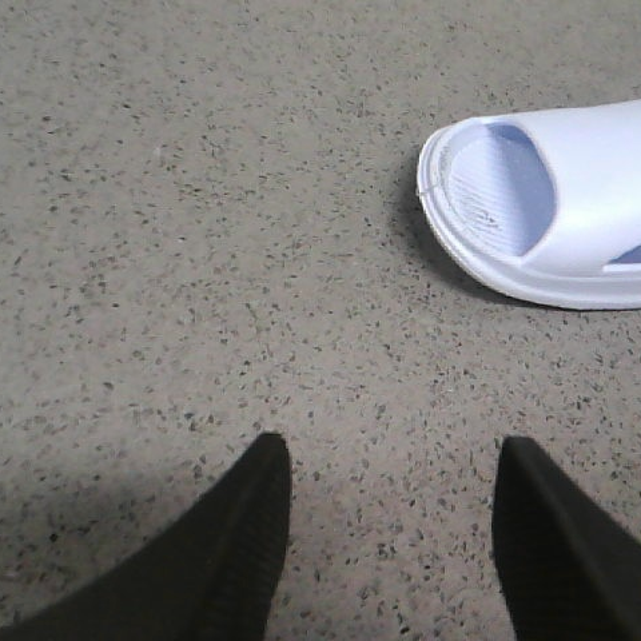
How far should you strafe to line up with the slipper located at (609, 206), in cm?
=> 8.4 centimetres to the right to line up with the slipper located at (609, 206).
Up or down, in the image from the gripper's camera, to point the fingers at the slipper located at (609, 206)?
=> Up, in the camera frame.
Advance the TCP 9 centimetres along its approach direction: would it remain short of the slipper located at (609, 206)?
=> Yep.
